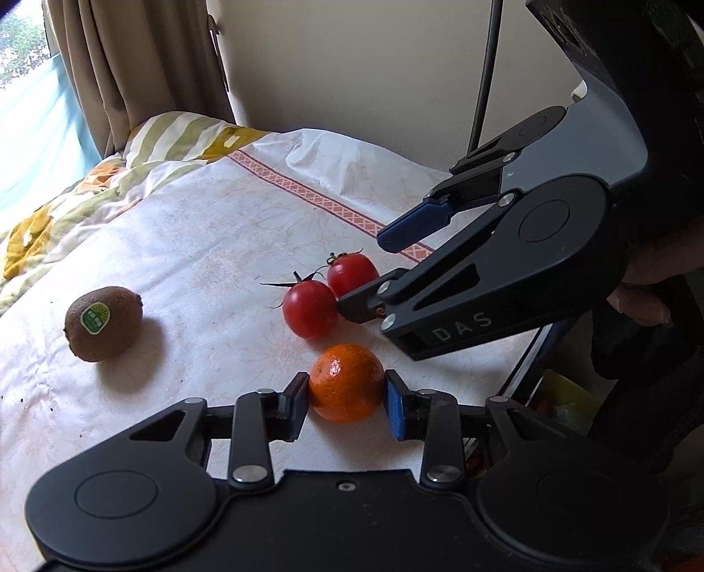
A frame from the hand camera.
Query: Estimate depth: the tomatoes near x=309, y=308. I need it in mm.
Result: 179
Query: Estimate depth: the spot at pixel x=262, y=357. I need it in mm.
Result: 186
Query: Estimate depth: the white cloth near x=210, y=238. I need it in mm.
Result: 264
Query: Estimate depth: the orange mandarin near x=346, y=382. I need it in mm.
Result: 129
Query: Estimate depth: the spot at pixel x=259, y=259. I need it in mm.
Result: 241
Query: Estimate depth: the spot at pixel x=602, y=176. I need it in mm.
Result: 67
